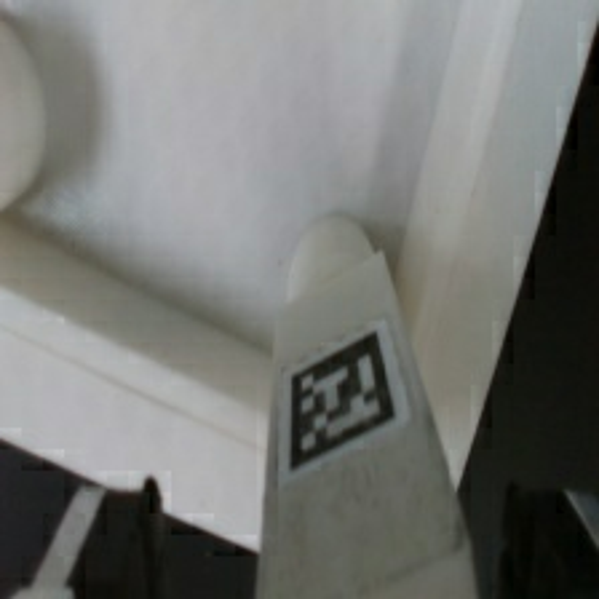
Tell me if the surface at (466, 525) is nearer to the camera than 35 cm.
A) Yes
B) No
A)

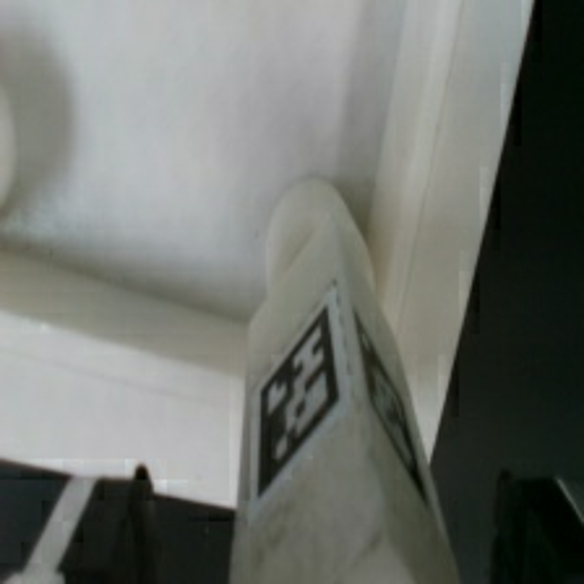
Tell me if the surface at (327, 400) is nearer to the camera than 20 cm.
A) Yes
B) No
A)

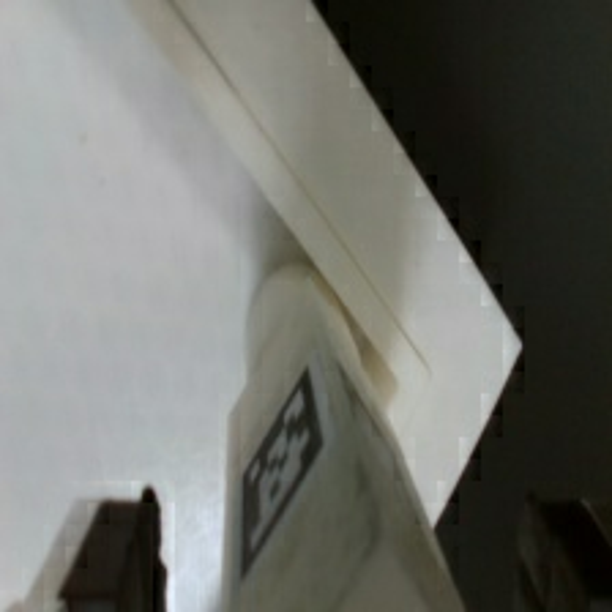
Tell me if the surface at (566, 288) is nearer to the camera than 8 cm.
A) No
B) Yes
A)

